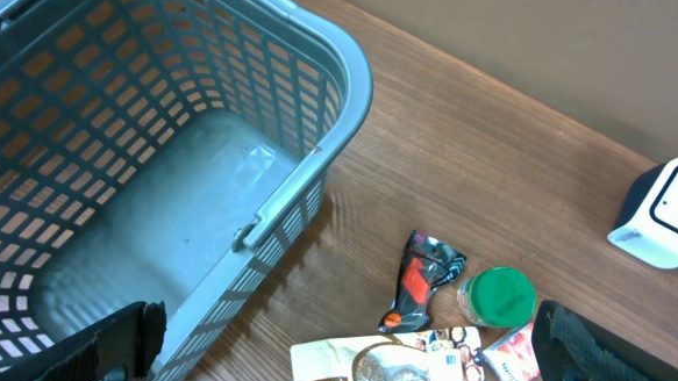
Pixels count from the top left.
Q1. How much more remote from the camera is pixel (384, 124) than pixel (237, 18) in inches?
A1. 9.2

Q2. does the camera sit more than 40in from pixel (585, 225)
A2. No.

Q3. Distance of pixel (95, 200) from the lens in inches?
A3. 19.9

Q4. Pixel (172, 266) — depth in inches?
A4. 19.6

